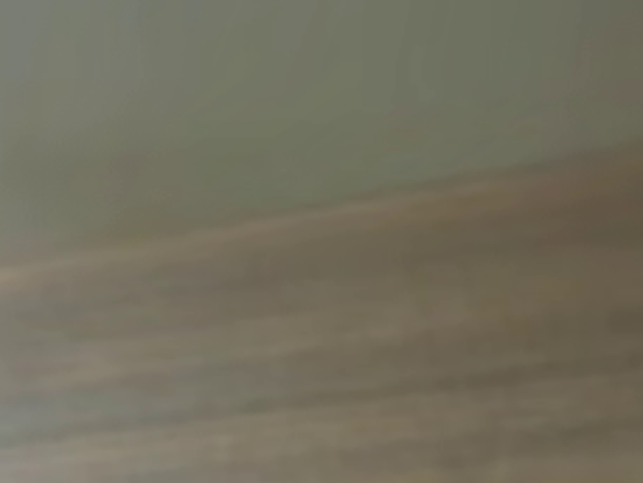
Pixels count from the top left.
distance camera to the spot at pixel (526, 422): 15.4 in
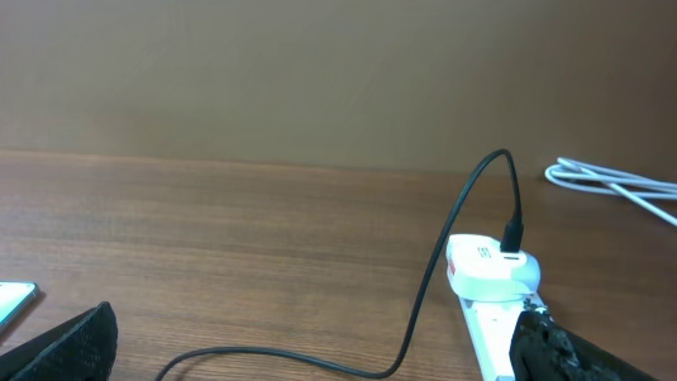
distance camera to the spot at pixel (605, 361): 2.9 in
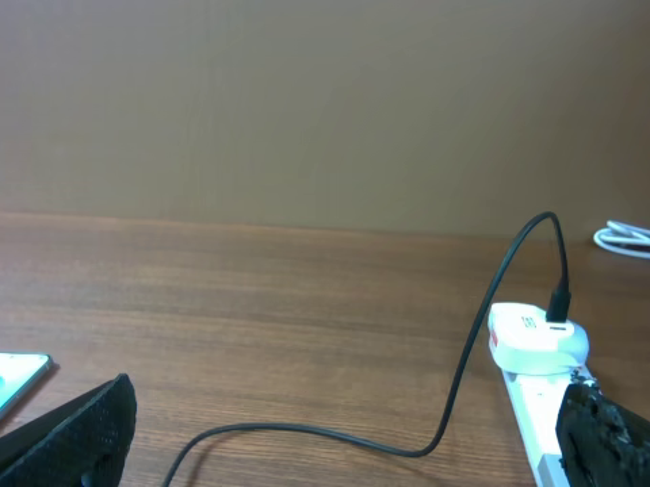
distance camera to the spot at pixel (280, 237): 24.4 in
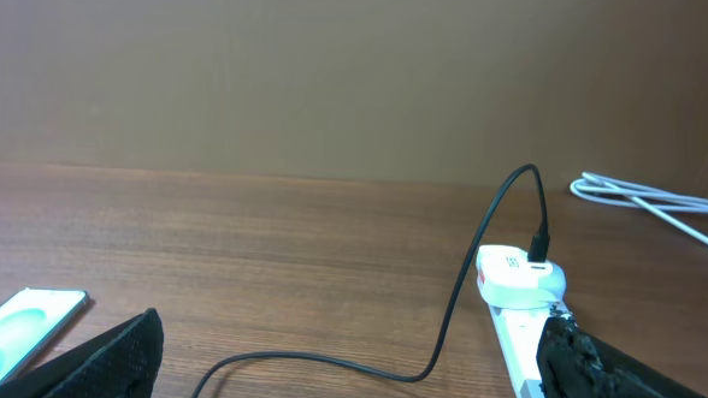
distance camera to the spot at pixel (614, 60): 21.3 in
